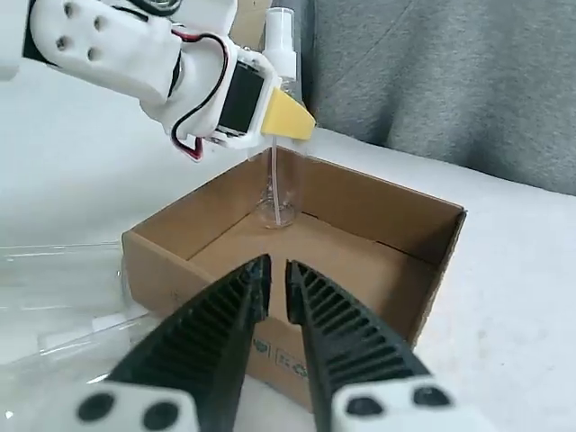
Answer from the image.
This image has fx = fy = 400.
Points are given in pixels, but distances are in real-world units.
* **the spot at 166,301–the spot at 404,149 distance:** 31.4 centimeters
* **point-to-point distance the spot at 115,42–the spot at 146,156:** 26.7 centimeters
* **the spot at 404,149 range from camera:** 44.7 centimeters
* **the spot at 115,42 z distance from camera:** 15.2 centimeters
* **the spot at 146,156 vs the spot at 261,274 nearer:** the spot at 261,274
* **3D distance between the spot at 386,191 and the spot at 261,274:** 18.1 centimeters
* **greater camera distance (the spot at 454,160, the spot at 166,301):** the spot at 454,160
